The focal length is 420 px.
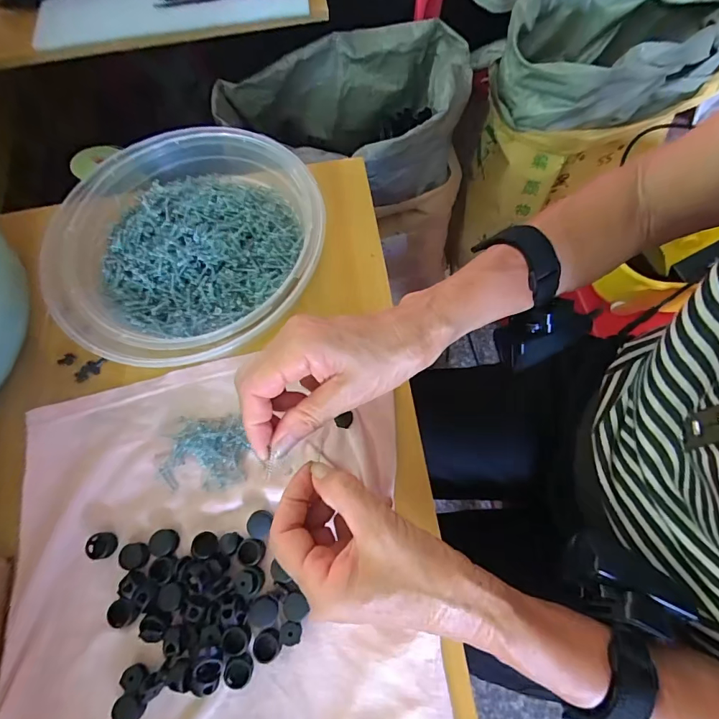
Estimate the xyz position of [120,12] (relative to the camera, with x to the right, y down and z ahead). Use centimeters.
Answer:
(-32.4, -47.1, 57.8)

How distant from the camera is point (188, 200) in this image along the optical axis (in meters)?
0.373

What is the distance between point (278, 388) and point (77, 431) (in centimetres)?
18.7

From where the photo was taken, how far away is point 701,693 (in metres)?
0.222

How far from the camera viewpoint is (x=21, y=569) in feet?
0.931

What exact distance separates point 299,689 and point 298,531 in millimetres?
110

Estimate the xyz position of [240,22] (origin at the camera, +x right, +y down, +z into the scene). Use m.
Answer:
(-0.161, -0.455, 0.571)

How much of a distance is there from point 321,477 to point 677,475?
0.239m

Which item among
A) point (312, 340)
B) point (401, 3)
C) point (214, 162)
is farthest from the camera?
point (401, 3)

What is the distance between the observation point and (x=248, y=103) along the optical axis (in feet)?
2.101

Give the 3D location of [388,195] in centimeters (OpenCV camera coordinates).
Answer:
(4.3, -23.8, 60.3)

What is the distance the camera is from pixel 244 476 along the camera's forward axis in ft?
0.998

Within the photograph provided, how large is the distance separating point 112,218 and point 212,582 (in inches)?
12.28

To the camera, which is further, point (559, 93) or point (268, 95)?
point (268, 95)

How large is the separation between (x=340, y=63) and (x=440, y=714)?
779 millimetres

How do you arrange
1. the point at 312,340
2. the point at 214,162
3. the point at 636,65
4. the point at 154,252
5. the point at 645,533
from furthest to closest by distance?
the point at 636,65
the point at 214,162
the point at 154,252
the point at 645,533
the point at 312,340

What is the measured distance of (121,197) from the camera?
38.1cm

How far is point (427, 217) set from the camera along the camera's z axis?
2.193ft

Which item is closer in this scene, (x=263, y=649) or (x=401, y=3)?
(x=263, y=649)

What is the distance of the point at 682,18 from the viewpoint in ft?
2.152

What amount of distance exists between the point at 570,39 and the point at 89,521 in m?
0.927

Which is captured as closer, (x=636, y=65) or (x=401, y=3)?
(x=636, y=65)

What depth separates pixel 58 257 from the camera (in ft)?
1.118
